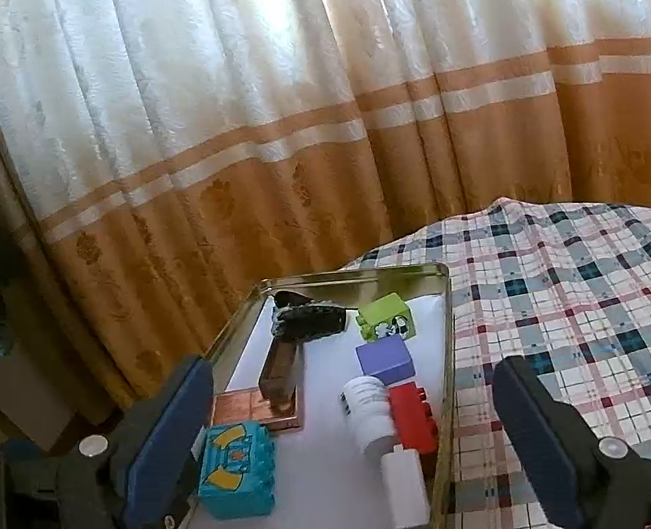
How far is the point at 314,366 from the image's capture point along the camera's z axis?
359mm

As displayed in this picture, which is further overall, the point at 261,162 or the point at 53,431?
the point at 53,431

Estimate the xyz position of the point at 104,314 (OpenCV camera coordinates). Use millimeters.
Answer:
(-574, 133, 976)

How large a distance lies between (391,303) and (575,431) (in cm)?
28.9

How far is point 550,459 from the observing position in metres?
0.070

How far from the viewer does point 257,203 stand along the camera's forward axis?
0.820 meters

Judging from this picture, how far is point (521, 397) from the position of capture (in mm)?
88

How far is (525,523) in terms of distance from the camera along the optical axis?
0.615 feet

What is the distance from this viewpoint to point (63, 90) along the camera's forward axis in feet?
2.414

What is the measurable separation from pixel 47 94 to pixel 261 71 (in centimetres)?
54.5

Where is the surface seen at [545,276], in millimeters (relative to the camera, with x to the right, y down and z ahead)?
(215, 14, 371)

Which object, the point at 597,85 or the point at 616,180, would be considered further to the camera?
the point at 616,180

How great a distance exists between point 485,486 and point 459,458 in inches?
1.16

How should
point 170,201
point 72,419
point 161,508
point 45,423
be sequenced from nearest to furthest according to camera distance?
point 161,508 < point 170,201 < point 45,423 < point 72,419

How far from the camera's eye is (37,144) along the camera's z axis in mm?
787

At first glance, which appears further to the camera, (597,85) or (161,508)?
(597,85)

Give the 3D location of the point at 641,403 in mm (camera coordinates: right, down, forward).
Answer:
(214, 99, 215)

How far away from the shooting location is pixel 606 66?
0.549 m

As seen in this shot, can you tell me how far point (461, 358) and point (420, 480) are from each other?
0.506 ft

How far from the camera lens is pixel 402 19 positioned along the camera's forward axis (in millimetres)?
548

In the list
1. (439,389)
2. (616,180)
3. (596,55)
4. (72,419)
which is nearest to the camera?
(439,389)

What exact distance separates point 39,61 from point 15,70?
0.079 metres

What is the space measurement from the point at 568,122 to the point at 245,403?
2.083 feet
